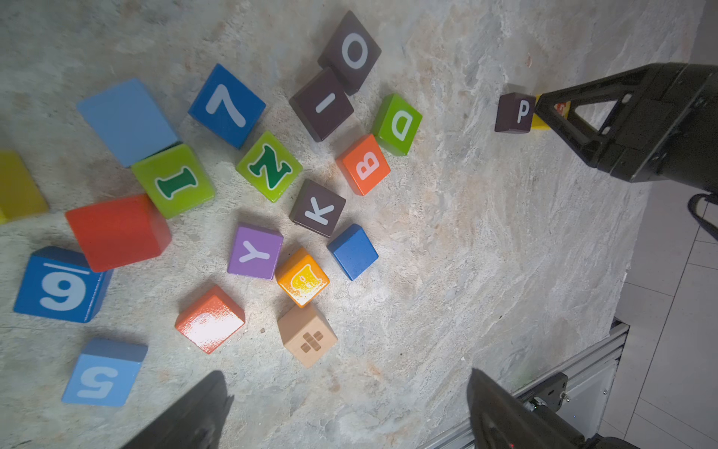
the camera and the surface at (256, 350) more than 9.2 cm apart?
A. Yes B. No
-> A
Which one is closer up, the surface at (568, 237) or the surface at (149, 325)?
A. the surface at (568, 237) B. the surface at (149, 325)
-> B
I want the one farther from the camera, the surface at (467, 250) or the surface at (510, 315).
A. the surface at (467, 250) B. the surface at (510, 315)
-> B
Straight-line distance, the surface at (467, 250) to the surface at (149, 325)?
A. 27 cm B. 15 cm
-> A
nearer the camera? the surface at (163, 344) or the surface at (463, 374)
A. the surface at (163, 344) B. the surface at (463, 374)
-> A
